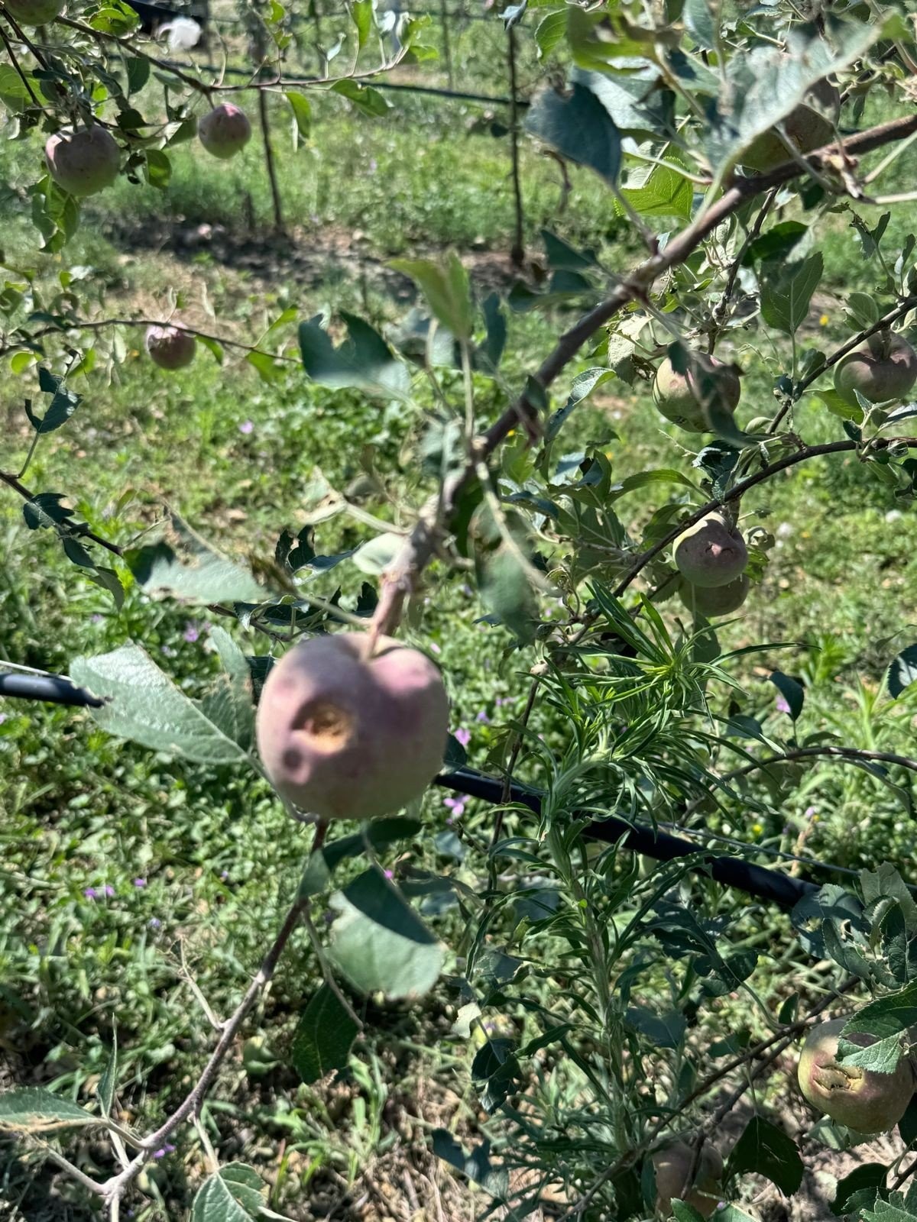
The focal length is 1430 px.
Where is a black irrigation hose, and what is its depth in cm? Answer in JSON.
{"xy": [648, 841], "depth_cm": 77.6}
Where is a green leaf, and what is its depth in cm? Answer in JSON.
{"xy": [154, 708], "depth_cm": 49.2}
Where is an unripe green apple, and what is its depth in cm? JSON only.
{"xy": [352, 725], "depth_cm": 42.4}
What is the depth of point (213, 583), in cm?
47.1
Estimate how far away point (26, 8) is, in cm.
82.9
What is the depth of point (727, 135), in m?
0.453
